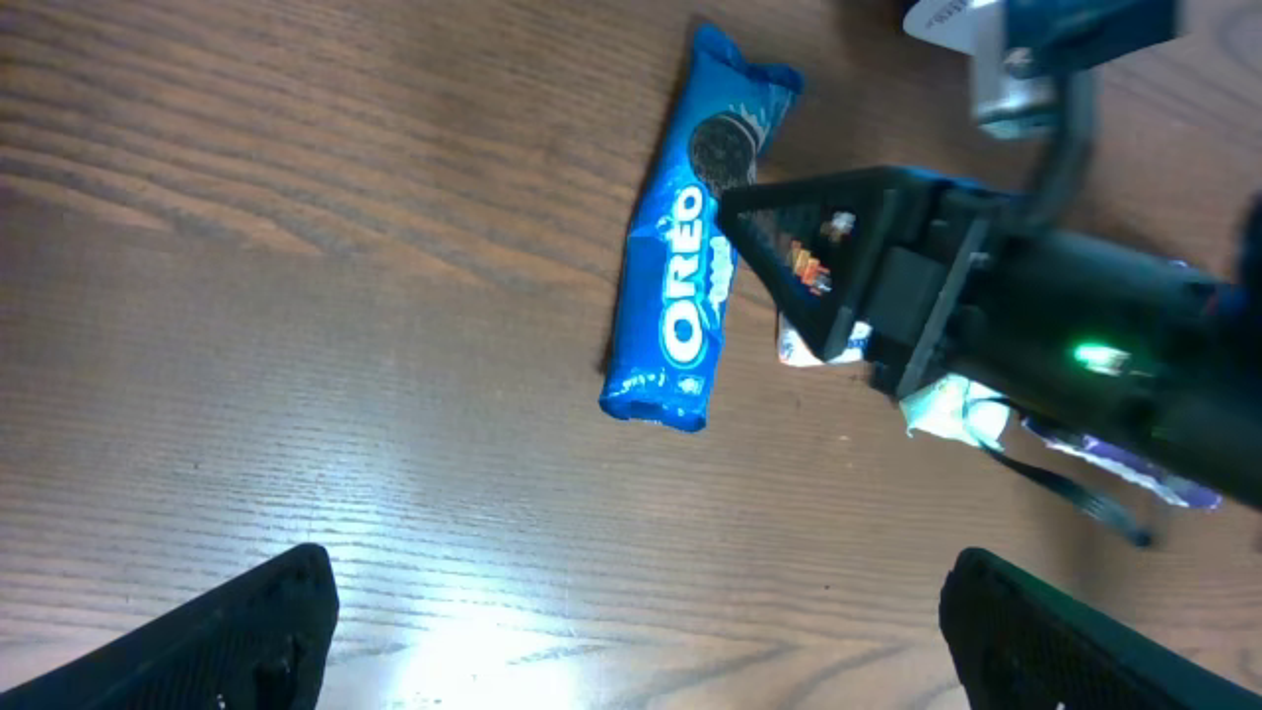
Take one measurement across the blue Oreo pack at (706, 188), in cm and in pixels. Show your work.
True size ≈ 18.7 cm
Edge pixels: (640, 420), (743, 59)
Size in the image = sqrt((743 - 640)^2 + (420 - 59)^2) = 375 px
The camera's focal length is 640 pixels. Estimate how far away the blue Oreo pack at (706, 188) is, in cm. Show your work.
Depth = focal length * true size / size in the image = 640 * 18.7 / 375 = 31.9 cm
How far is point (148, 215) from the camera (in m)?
0.270
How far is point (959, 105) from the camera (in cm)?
37.9
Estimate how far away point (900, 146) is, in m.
0.370
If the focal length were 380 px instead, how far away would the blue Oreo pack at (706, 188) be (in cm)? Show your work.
Depth = focal length * true size / size in the image = 380 * 18.7 / 375 = 18.9 cm
